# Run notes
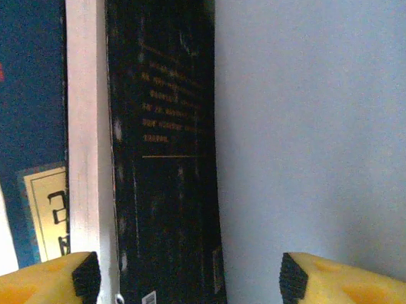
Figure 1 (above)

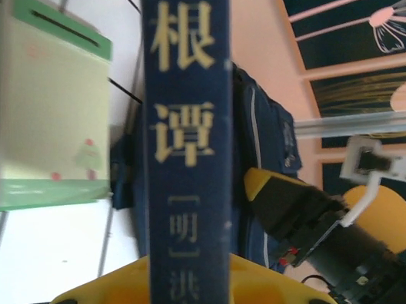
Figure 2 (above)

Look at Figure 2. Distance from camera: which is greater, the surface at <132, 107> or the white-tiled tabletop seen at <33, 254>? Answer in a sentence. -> Between the white-tiled tabletop seen at <33, 254> and the surface at <132, 107>, the one that lies farther from the camera is the surface at <132, 107>.
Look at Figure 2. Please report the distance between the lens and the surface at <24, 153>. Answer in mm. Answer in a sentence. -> The surface at <24, 153> lies at roughly 194 millimeters from the camera.
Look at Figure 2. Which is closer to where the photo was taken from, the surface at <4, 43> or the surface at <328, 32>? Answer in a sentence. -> Measured from the camera, the closer of the surface at <4, 43> and the surface at <328, 32> is the surface at <4, 43>.
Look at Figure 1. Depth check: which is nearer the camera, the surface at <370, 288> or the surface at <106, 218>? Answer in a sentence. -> When the surface at <370, 288> and the surface at <106, 218> are compared by distance to the camera, the closer is the surface at <370, 288>.
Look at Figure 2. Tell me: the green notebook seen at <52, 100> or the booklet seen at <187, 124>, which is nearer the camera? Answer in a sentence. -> Looking at the green notebook seen at <52, 100> and the booklet seen at <187, 124>, what sits nearer the lens is the booklet.
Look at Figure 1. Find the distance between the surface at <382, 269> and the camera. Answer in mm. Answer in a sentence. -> The distance between the lens and the surface at <382, 269> is 93 millimeters.
